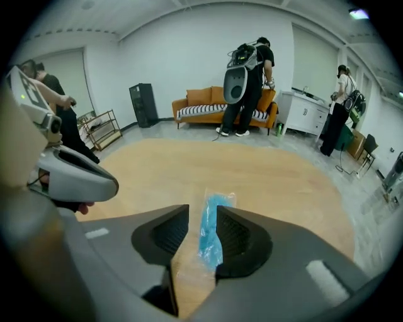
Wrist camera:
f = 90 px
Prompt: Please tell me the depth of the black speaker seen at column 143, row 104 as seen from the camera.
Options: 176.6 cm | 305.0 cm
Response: 176.6 cm

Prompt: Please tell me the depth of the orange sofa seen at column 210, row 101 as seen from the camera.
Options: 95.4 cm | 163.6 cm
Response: 163.6 cm

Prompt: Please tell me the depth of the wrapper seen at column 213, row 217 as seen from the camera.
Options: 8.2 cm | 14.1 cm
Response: 14.1 cm

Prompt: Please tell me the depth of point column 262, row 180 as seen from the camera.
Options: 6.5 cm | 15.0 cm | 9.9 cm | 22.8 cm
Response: 22.8 cm

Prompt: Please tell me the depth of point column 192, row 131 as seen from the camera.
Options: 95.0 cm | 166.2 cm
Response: 166.2 cm

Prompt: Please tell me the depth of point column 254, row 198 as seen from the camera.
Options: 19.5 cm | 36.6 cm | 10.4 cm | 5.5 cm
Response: 19.5 cm

